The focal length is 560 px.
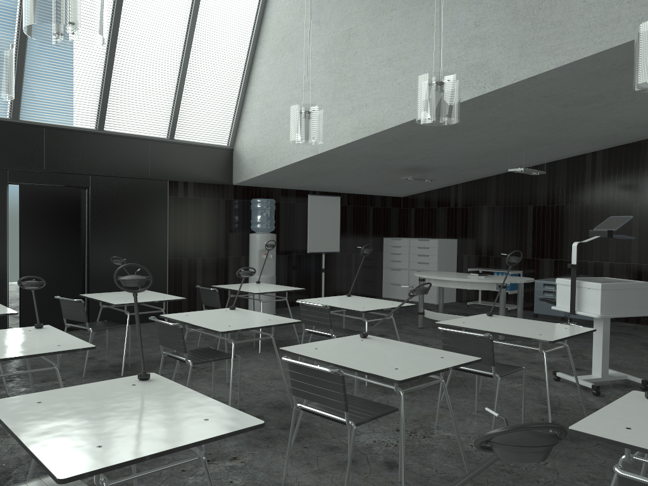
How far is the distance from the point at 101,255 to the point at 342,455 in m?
5.06

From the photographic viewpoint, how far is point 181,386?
2443 millimetres

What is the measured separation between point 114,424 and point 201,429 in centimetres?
32

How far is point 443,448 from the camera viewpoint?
3.48 metres

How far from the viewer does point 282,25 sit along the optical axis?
25.5 feet

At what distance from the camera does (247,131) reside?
8330 mm

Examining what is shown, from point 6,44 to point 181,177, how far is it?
413cm

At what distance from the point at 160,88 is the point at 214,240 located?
2271mm

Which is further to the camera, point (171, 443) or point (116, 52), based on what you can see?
point (116, 52)

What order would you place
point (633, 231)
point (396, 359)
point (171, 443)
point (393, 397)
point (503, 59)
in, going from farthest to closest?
point (633, 231)
point (503, 59)
point (393, 397)
point (396, 359)
point (171, 443)

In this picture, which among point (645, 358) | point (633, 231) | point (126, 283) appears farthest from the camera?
point (633, 231)

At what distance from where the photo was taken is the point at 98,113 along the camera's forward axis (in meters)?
7.17

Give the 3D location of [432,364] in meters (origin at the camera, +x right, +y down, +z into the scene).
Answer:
(0.56, 0.63, 2.89)

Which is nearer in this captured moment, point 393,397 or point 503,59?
point 393,397

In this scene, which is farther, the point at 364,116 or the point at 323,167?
the point at 323,167

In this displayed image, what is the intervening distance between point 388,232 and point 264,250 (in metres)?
3.39

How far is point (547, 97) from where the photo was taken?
5.72 m

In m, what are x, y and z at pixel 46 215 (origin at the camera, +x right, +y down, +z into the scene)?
(-3.31, -0.33, 6.70)

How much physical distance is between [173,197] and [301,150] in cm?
198

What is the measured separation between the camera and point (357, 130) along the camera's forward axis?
21.8 feet

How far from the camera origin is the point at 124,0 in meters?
6.86

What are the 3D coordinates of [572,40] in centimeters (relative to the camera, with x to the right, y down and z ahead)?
(213, -173, 481)

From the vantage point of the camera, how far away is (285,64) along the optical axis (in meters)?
7.69
